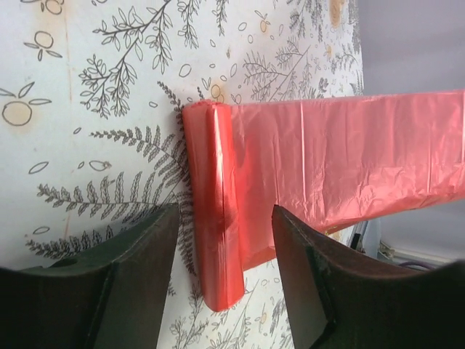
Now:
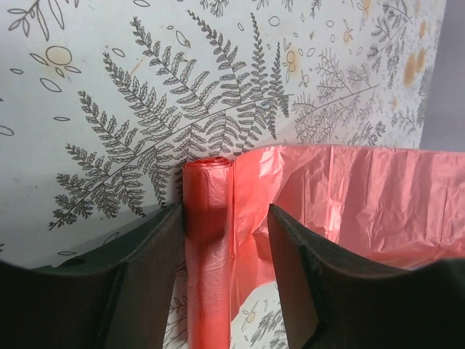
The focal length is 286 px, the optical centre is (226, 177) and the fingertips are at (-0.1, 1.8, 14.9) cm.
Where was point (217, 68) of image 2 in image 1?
[147, 161]
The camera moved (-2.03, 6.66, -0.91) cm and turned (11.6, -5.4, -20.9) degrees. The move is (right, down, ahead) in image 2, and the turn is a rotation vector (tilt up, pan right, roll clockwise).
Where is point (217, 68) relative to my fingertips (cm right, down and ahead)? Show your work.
Same point in image 1: (147, 161)
Lens distortion: small
Corrected for the turn = (147, 161) rotated by (-11.6, 5.4, 20.9) degrees = (175, 196)
Disparity in y = 196 − 68 = 128 px
Pixels from centre = 196 − 177 = 19 px
Depth = (focal length × move down − pixels from centre × move ahead) ÷ disparity = (286 × 6.66 − 19 × (-0.91)) ÷ 128 = (1904.76 − (-17.29)) ÷ 128 = 1922.05 ÷ 128 = 15.0 cm
Right of the camera = (x − centre x) × depth ÷ focal length = (217 − 226) × 15.0 ÷ 286 = -0.5 cm
Down from the camera = (y − centre y) × depth ÷ focal length = (68 − 177) × 15.0 ÷ 286 = -5.7 cm
Offset = (right, down, depth) − fingertips = (-0.5, -5.7, 15.0) − (-0.1, 1.8, 14.9) = (-0.4, -7.5, 0.1) cm
Would closing now pinch that exact spot? no
